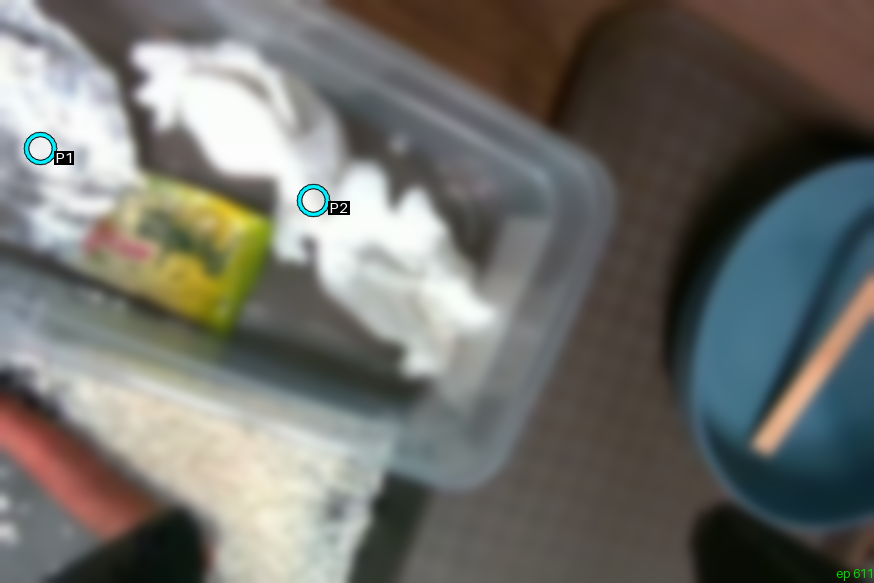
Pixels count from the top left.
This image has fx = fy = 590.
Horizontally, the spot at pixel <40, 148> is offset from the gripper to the left.
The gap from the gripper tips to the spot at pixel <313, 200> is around 185 mm.
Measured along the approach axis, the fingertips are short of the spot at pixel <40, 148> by 174 mm.
